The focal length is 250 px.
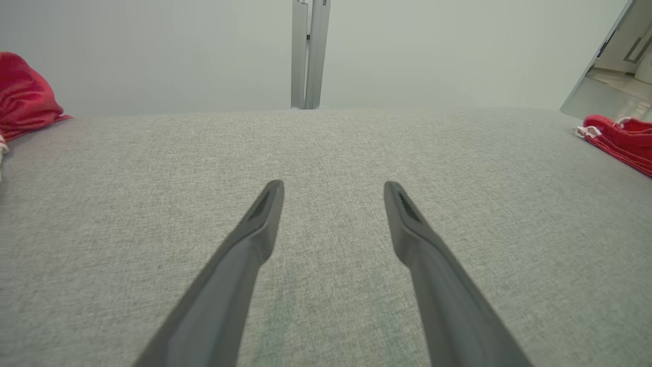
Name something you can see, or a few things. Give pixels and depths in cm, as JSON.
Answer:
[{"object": "slim grey metal post", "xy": [315, 54], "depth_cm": 57.1}]

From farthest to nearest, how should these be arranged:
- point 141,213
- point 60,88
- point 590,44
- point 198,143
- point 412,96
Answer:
point 590,44 → point 412,96 → point 60,88 → point 198,143 → point 141,213

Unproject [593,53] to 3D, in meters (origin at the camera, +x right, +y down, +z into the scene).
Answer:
(0.916, -0.418, 0.801)

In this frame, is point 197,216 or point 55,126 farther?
point 55,126

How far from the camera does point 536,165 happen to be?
0.265 m

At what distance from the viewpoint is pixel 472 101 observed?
781 millimetres

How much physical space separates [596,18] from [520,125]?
0.770m

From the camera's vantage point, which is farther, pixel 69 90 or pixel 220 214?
pixel 69 90

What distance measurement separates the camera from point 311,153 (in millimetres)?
232

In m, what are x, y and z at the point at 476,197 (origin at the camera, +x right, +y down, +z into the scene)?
(0.124, 0.018, 0.205)

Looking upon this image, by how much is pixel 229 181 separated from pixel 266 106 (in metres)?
0.461

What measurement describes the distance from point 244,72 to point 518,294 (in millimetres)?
583

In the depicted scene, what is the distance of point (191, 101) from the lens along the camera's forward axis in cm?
55.2

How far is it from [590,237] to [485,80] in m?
0.710

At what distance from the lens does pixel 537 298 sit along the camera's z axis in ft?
0.463

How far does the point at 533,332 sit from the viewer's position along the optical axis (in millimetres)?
126

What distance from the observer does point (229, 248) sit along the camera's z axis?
0.072m

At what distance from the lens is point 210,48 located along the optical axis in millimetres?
502
